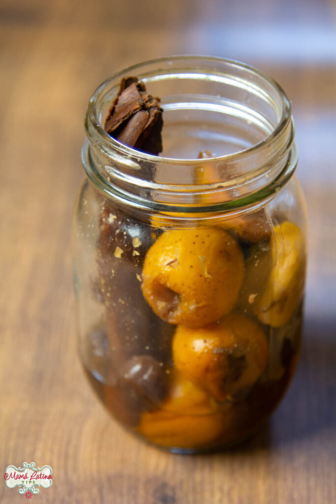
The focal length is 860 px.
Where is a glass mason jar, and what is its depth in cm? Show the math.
Position in the image: (191, 256)
Endpoints: (182, 449), (200, 59)
Apparent span = √((200 - 182)² + (449 - 59)²) = 390 px
Real span ≈ 13.3 cm
Distance = focal length × real span / apparent span = 860 × 13.3 / 390 = 29.3 cm
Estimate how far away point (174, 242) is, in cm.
27.8
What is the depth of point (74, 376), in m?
0.36
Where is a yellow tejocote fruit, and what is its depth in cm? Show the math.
Position in the image: (283, 276)
Endpoints: (274, 327), (293, 224)
Apparent span = √((293 - 274)² + (327 - 224)²) = 105 px
Real span ≈ 3.6 cm
Distance = focal length × real span / apparent span = 860 × 3.6 / 105 = 29.5 cm
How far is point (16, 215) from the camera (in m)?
0.42
